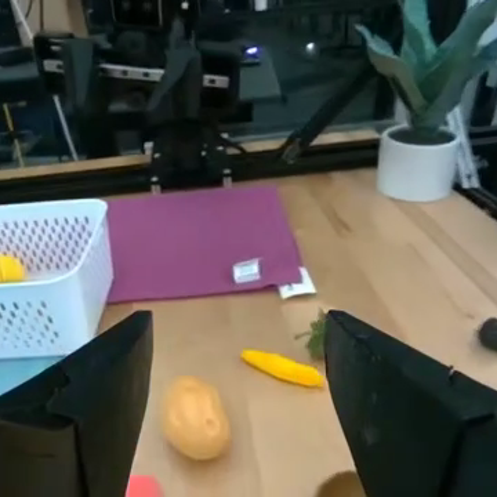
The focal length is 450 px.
Q1. What left-right shift would put the TCP in line with the lemon located at (0, 268)?
A1. left by 20.3 cm

Q2. How far forward is the lemon located at (0, 268), measured from the fingertips along where the gripper points?
A2. 30.1 cm

